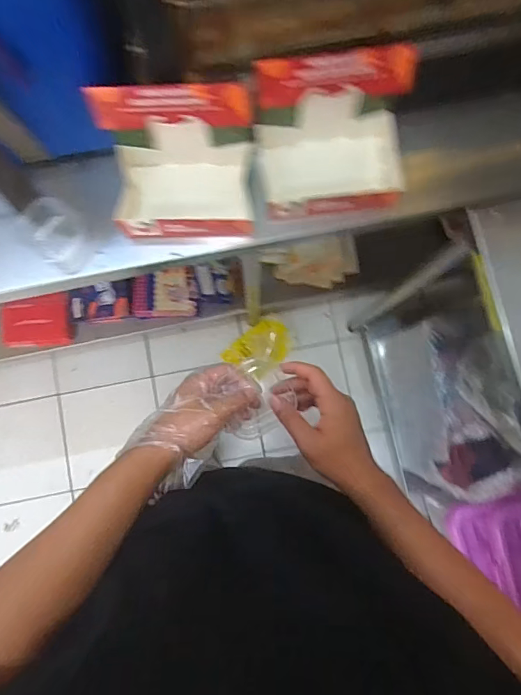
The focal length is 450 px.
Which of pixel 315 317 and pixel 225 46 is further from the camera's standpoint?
pixel 315 317

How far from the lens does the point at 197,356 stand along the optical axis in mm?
1427

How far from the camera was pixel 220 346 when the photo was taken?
1.432 meters

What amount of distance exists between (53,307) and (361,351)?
0.915 meters

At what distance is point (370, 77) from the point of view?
0.496 metres

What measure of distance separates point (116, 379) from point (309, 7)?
1171mm

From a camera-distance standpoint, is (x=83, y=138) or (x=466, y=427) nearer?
(x=83, y=138)

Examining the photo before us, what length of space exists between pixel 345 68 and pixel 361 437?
399mm

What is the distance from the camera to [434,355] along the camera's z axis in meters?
0.954

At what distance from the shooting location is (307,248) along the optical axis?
1188mm

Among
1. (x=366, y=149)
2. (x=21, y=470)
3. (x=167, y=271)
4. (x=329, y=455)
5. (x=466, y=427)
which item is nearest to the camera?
(x=329, y=455)

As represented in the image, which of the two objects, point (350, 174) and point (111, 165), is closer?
point (111, 165)

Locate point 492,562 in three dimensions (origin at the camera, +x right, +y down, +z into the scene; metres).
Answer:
(0.510, 0.473, 0.987)

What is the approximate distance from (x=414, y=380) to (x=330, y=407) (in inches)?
27.46

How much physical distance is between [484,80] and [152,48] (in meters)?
0.499

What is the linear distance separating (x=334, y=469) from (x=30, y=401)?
1.225 meters

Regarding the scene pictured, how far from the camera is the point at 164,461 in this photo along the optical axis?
16.32 inches

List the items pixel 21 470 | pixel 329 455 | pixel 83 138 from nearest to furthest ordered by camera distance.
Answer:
1. pixel 329 455
2. pixel 83 138
3. pixel 21 470

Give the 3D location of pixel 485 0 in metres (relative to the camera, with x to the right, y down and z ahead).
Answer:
(0.253, -0.389, 0.502)

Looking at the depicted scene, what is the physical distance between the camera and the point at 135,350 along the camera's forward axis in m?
1.416

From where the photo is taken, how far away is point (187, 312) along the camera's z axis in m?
1.223

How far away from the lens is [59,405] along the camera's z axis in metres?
1.391

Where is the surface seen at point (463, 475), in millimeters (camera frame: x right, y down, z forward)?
(491, 311, 1085)
